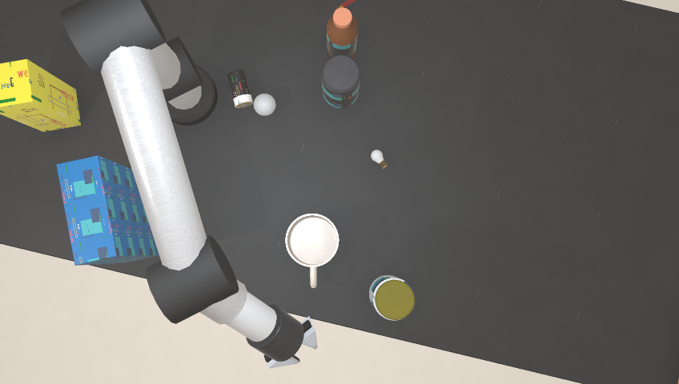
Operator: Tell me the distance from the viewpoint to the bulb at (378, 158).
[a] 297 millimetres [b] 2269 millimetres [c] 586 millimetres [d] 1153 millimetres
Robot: [d]
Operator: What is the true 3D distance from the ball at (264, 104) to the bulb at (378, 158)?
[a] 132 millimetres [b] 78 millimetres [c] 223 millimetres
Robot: [c]
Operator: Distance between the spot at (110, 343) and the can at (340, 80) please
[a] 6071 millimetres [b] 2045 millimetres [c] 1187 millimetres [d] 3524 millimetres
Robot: [c]
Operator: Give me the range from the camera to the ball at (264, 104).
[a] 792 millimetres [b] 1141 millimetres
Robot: [b]
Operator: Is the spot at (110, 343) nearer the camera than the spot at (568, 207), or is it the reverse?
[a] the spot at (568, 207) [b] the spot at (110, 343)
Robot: [a]
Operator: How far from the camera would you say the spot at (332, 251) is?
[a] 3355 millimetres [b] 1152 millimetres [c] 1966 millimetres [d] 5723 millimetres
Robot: [b]
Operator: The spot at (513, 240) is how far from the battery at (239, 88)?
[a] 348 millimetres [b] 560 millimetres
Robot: [b]
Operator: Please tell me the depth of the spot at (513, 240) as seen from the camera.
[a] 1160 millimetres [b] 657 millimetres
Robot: [a]
